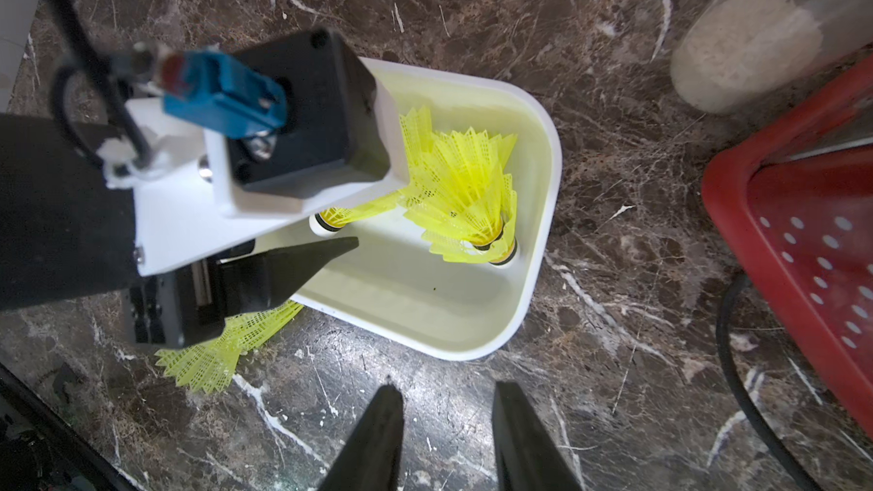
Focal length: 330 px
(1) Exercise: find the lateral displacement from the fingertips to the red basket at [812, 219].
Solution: Right 6.5 in
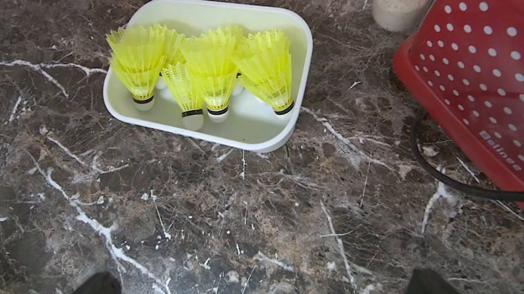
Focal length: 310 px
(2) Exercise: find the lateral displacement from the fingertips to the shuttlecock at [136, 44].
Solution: Left 6.3 in
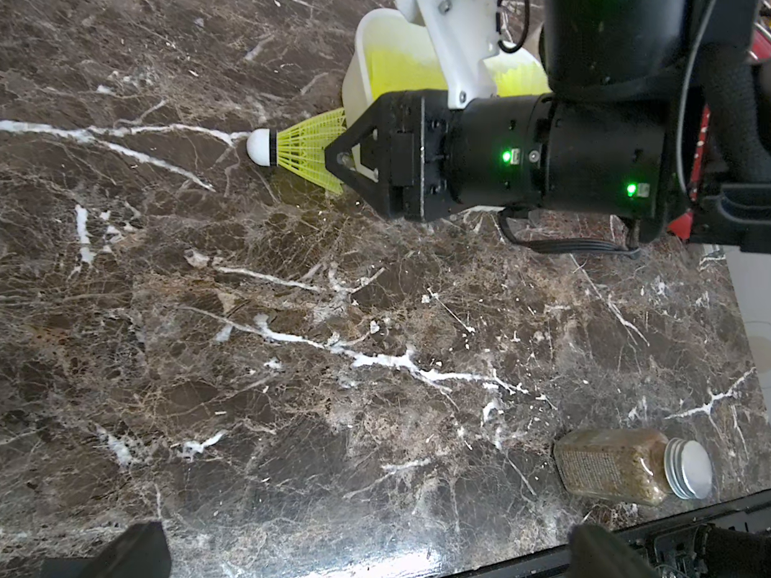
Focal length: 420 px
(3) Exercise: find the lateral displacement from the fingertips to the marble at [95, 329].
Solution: Left 6.9 in
